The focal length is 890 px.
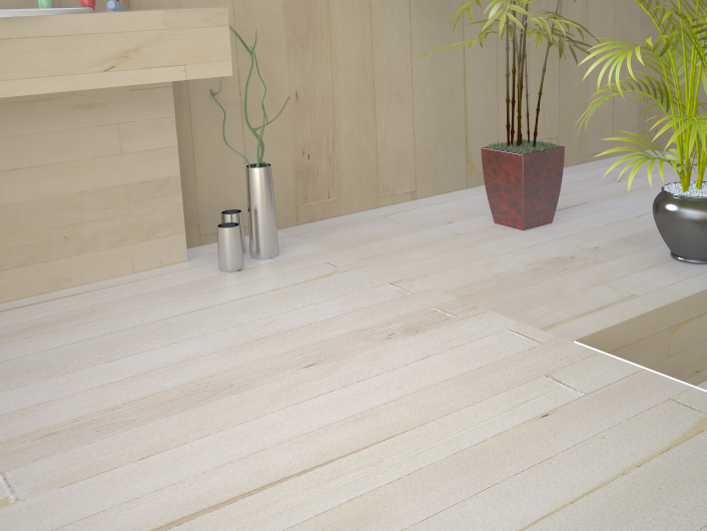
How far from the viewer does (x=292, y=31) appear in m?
2.97

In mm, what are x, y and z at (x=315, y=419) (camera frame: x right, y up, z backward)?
(-71, -293, -1748)

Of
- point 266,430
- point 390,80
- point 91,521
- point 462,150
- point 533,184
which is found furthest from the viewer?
point 462,150

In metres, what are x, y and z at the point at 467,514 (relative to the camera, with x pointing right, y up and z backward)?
(0.18, -0.38, -1.42)

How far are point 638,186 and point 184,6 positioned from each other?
1.88 metres

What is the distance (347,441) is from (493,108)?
2.22 metres

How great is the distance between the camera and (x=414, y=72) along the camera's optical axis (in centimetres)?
330

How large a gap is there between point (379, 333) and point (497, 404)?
1.50ft

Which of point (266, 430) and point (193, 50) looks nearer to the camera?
point (266, 430)

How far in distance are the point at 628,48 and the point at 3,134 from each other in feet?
9.16

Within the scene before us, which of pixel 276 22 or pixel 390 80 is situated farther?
pixel 390 80

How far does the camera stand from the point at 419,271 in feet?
8.49

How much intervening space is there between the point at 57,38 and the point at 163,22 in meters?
0.26

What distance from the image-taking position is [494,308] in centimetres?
227

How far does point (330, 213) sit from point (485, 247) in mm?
683

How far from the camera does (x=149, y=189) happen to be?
2.67m

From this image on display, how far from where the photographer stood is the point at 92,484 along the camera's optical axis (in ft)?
5.16

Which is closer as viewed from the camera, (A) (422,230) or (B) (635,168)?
(B) (635,168)

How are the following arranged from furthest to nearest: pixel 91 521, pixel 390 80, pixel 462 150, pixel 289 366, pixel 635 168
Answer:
pixel 462 150 > pixel 390 80 > pixel 635 168 > pixel 289 366 > pixel 91 521

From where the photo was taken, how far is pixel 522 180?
9.37ft

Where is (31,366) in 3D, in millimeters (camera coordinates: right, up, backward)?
(-726, -224, -2076)

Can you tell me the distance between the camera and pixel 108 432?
175 centimetres

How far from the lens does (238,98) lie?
2912mm
